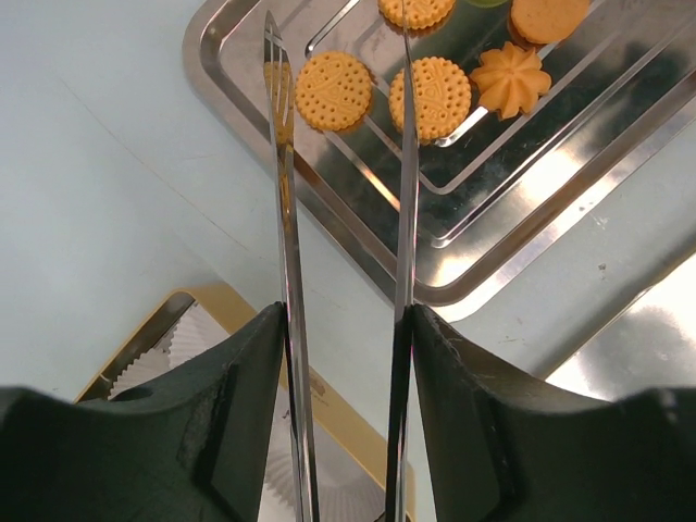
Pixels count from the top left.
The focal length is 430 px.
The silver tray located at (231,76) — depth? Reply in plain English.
I'd estimate 0.280 m.

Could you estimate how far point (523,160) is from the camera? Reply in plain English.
It's about 0.258 m away.

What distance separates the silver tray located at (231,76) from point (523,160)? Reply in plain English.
Close to 0.196 m.

